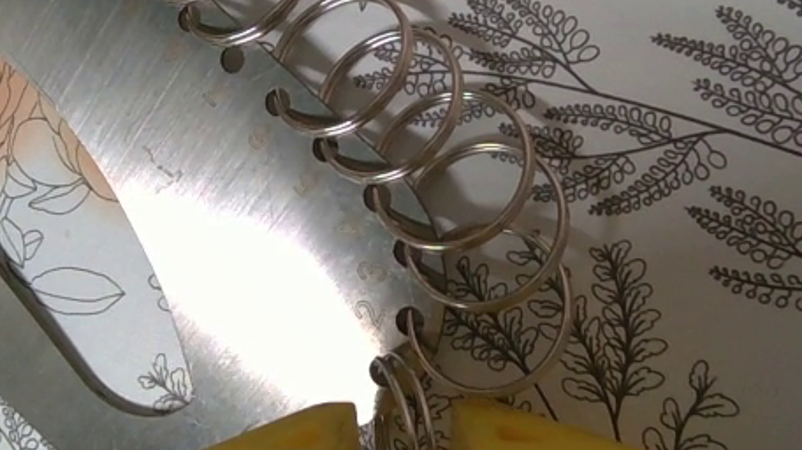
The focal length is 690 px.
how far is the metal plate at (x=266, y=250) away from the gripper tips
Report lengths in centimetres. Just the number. 3.4
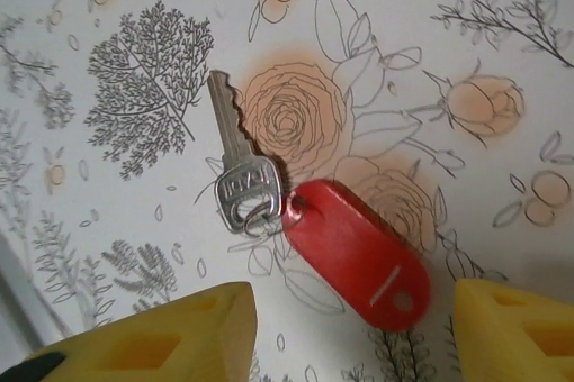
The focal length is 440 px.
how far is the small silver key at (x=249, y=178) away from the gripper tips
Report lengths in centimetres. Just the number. 5.4
